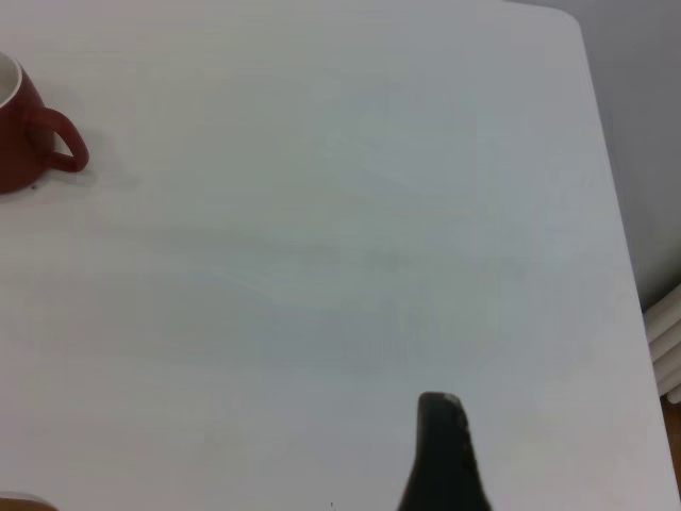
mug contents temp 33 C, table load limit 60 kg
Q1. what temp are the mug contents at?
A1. 33 C

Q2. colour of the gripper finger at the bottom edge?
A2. black

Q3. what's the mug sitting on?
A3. The mug is on the white table.

Q4. Straight-line distance, the red cup at (26, 128) to the surface at (259, 479)? No need to be exact.
A4. 310 millimetres.

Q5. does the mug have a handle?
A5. yes, it does

